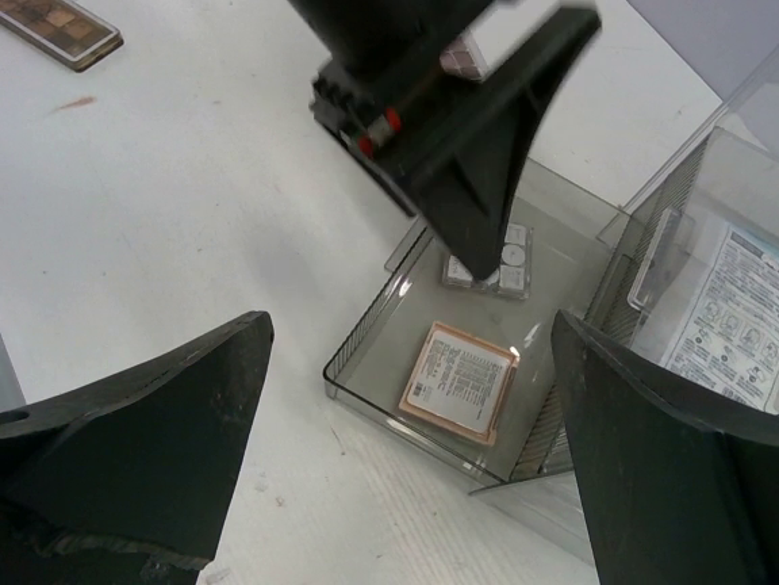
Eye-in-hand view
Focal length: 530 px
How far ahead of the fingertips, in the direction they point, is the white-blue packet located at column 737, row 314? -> Close to 3 inches.
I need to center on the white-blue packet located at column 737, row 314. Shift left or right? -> I'm going with right.
